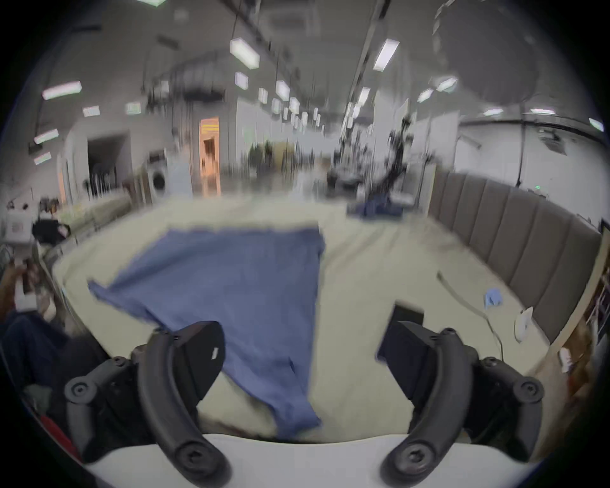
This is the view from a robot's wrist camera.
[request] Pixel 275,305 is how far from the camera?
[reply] Approximately 0.360 metres.
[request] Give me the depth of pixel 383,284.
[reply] Approximately 0.447 metres.
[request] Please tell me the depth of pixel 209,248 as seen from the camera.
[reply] Approximately 0.560 metres.
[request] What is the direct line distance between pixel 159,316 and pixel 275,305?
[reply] Approximately 0.261 metres.
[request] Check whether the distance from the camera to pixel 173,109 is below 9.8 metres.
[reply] Yep.
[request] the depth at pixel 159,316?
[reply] Approximately 0.281 metres.
